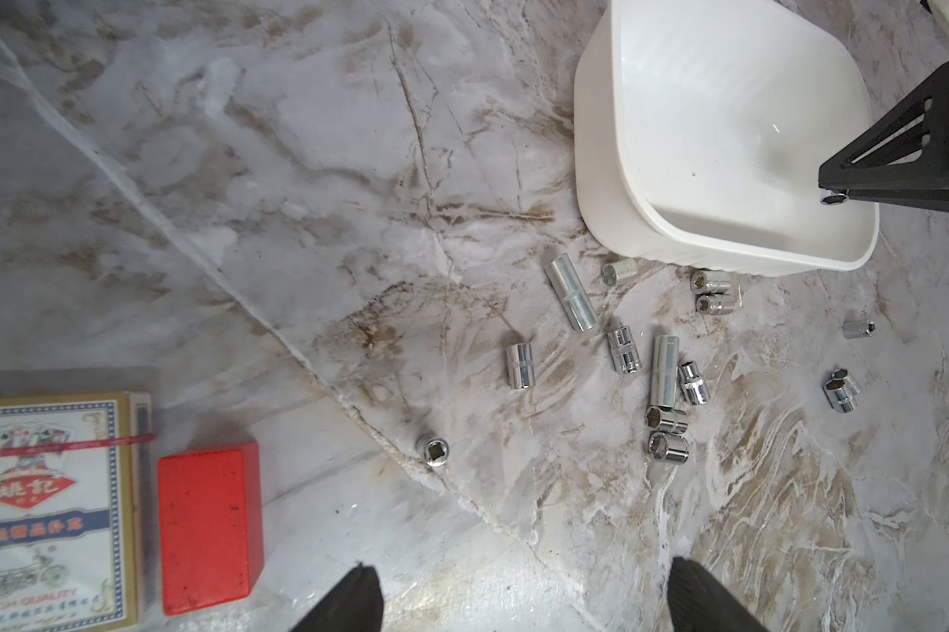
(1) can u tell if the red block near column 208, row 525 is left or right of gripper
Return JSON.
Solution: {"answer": "left"}
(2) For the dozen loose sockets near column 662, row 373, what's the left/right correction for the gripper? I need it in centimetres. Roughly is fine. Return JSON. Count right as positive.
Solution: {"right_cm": 10}
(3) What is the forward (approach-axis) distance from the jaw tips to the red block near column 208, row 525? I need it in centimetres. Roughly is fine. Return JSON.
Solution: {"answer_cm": 5}
